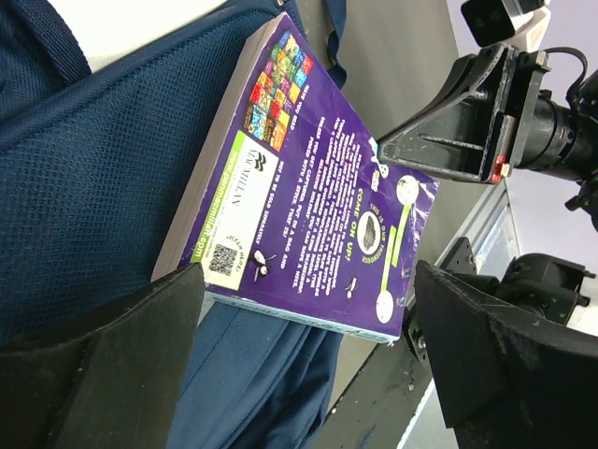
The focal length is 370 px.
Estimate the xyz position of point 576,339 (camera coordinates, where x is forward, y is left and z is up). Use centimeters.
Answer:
(7.2, -5.5, -2.3)

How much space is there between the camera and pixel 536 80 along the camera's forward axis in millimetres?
258

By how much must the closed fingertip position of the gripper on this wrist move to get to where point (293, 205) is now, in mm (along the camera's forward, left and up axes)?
(50, 6, 30)

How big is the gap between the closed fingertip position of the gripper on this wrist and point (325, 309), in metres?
0.073

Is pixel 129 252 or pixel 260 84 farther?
pixel 260 84

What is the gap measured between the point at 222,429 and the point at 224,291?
0.079m

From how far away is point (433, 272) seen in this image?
0.128 metres

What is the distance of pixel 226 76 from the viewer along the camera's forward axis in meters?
0.190

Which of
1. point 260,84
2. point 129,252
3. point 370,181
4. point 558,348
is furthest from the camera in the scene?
point 370,181

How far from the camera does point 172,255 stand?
0.507ft

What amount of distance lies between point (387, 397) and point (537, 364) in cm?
36.6

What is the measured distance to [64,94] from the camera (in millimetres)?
126

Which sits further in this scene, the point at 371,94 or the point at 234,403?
the point at 371,94

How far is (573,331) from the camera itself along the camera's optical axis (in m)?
0.076

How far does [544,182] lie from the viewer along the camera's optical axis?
0.635 m

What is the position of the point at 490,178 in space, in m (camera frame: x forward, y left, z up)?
(0.265, -0.136, 0.034)

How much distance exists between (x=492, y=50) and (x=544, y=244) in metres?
0.550

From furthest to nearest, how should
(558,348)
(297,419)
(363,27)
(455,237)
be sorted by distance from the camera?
(455,237)
(363,27)
(297,419)
(558,348)

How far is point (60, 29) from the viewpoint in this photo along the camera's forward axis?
12.1cm

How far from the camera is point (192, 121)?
17.6cm

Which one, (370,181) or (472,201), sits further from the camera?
(472,201)

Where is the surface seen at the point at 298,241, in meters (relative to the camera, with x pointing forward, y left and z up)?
(0.201, 0.003, -0.009)

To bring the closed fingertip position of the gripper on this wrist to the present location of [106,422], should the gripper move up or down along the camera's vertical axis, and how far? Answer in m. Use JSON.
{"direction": "down", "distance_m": 0.025}

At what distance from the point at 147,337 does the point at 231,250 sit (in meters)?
0.071

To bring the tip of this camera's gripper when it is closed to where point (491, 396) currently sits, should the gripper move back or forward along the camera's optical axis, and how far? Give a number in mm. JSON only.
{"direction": "back", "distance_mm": 64}

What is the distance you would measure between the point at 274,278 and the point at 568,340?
0.134 metres

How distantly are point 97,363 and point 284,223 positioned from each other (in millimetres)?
125
